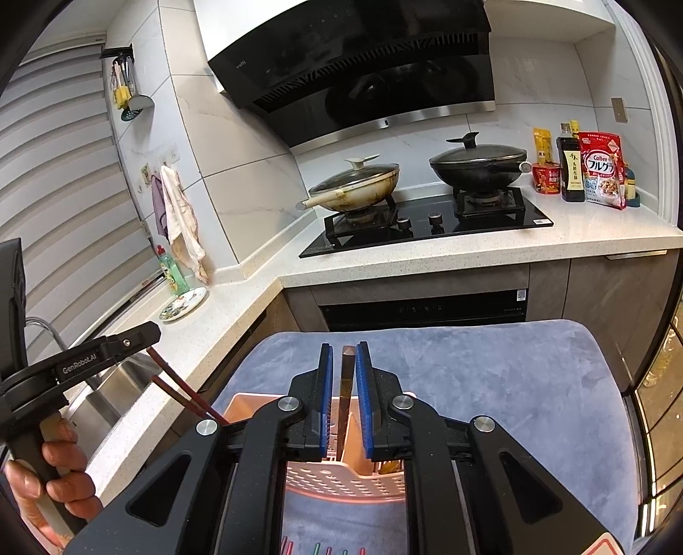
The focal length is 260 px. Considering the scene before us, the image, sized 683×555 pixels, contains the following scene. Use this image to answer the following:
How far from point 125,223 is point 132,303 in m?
0.328

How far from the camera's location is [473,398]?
31.4cm

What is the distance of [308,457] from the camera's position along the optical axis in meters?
0.064

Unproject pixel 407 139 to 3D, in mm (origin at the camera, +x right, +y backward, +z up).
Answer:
(265, -943, 606)

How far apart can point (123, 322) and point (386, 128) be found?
51.10 inches

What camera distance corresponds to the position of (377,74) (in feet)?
2.279

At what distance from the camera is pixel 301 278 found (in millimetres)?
730

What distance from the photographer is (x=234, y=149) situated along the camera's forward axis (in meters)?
0.782

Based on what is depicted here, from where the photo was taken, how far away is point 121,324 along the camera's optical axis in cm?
73.1

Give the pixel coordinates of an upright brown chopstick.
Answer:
[345, 384]

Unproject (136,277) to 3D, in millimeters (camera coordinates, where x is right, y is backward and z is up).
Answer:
(-840, -837, 38)

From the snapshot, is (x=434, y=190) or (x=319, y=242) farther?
(x=434, y=190)

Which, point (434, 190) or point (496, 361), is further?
point (434, 190)

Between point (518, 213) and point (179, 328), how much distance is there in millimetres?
1023

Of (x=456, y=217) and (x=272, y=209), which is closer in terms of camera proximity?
(x=456, y=217)

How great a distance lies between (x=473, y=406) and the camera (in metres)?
0.301

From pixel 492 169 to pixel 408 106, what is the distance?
46.2 cm

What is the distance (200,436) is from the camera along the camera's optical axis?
59 millimetres
